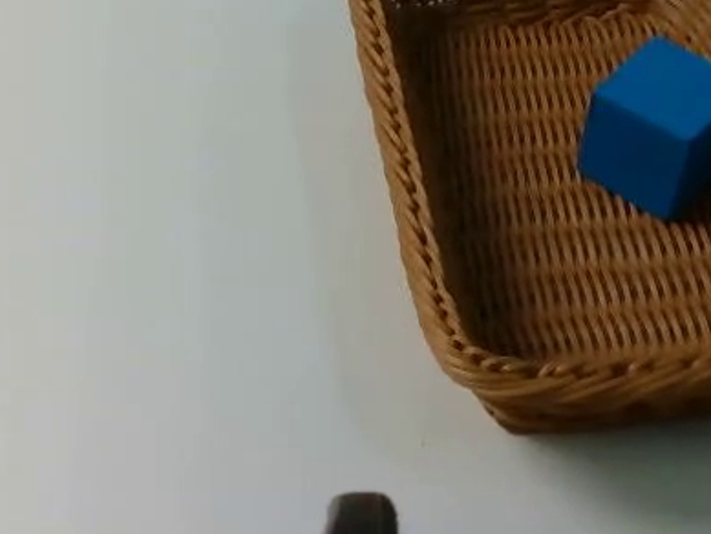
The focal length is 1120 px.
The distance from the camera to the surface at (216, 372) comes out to 47 cm.
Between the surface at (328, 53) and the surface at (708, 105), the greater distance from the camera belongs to the surface at (328, 53).
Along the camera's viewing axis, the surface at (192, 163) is 55 cm out.
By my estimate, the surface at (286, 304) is 49 cm from the camera.
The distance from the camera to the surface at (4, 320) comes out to 49 cm.
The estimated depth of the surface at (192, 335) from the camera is 48 cm.
